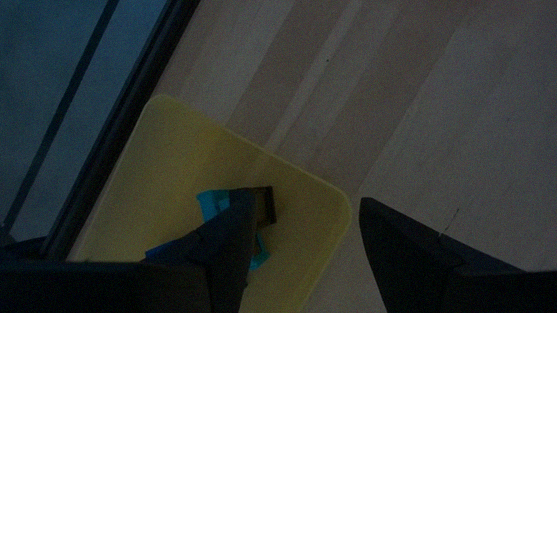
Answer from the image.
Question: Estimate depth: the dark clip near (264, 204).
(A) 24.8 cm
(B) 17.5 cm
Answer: (A)

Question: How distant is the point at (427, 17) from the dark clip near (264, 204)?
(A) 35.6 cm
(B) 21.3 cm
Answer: (B)

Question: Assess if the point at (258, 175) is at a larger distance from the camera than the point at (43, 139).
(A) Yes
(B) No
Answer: (B)

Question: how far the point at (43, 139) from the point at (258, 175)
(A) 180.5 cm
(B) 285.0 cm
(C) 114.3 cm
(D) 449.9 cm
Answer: (A)

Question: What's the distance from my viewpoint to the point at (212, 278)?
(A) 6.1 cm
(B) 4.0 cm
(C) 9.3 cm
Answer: (A)

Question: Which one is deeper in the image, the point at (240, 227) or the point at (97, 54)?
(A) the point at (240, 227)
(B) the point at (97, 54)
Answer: (B)

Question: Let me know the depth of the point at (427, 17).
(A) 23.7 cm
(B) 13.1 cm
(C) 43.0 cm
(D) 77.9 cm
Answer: (A)

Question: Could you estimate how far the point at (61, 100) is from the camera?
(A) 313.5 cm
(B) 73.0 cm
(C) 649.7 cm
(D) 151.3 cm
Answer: (D)

